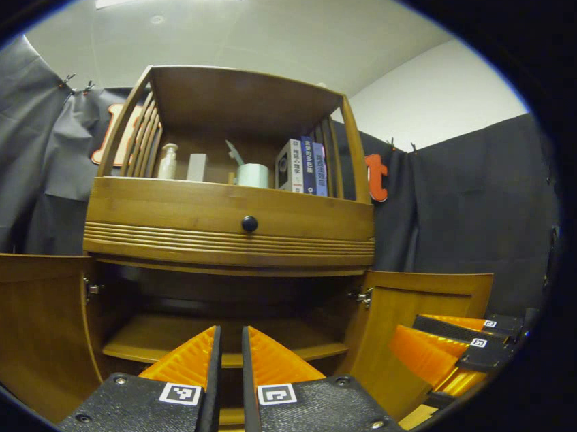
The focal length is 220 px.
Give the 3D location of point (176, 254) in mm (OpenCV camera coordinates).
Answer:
(-160, 64, 281)

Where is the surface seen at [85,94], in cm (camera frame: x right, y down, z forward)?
(-88.6, -70.3, 52.6)

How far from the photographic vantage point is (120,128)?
0.318 metres

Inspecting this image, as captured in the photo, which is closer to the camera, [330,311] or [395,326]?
[395,326]

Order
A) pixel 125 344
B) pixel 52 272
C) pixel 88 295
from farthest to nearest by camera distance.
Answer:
pixel 125 344, pixel 88 295, pixel 52 272

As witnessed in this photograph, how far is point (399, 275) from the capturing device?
322mm

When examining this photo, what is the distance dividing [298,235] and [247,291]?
0.368 m

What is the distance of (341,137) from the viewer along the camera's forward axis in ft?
3.175

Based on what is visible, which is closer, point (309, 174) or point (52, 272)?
point (52, 272)

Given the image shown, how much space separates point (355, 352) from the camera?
36.1 cm

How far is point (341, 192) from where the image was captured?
0.596 meters

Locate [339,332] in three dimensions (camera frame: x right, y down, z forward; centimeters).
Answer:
(13.7, 30.0, 43.6)

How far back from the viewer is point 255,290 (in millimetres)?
621

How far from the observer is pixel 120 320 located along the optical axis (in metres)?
0.344

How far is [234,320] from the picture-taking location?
546 mm

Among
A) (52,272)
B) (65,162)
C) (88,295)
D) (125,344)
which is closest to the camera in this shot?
(52,272)

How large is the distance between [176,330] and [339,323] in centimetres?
39.2

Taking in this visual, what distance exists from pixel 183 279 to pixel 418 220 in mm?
1094

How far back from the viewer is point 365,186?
17.77 inches

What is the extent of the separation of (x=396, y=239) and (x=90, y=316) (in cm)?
114.5

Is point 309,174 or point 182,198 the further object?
point 309,174

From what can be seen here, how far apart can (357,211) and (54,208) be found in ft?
2.767

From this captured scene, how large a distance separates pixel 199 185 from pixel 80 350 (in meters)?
0.385
